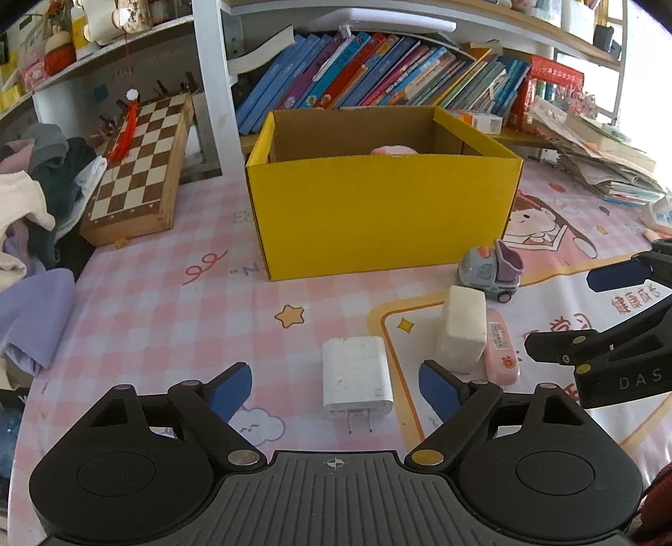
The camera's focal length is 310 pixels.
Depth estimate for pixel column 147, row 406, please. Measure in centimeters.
7.8 cm.
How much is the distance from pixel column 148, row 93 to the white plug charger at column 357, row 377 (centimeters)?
81.3 cm.
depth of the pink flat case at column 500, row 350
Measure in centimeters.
20.8 cm.
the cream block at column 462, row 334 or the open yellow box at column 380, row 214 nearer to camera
The cream block.
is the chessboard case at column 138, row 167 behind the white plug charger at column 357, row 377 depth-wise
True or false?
True.
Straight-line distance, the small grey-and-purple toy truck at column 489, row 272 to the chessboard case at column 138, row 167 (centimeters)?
46.4 cm.
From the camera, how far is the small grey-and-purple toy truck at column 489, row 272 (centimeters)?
25.2 cm.
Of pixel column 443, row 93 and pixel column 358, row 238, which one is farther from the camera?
Pixel column 443, row 93.
